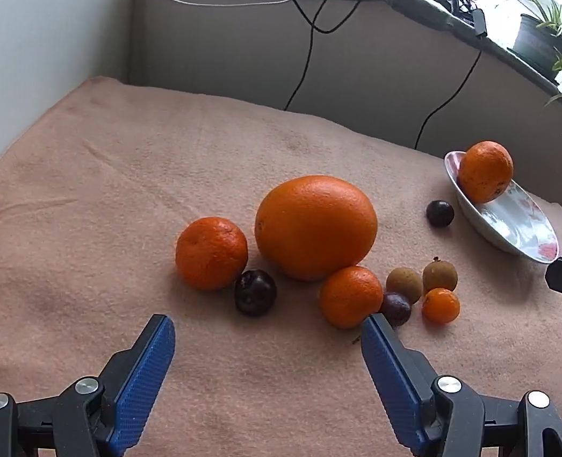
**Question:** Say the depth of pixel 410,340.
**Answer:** Approximately 7.6in.

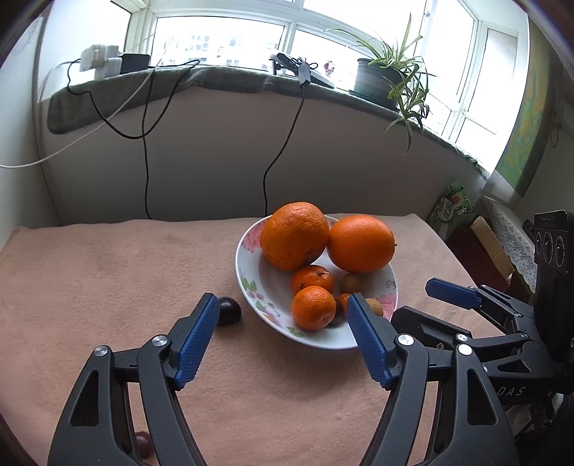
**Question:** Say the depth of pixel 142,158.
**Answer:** Approximately 12.2in.

